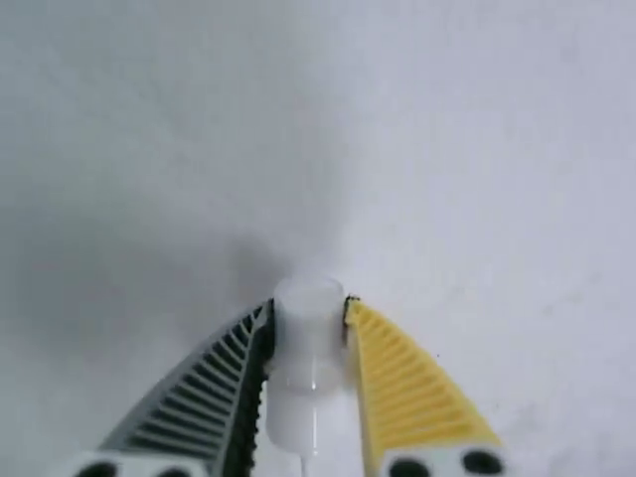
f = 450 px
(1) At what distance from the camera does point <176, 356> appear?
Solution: 14.5 cm
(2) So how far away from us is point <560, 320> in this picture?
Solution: 13.9 cm
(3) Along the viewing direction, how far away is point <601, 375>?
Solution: 14.7 cm
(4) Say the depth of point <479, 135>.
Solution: 11.8 cm
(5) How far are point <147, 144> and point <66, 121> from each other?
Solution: 2.1 cm
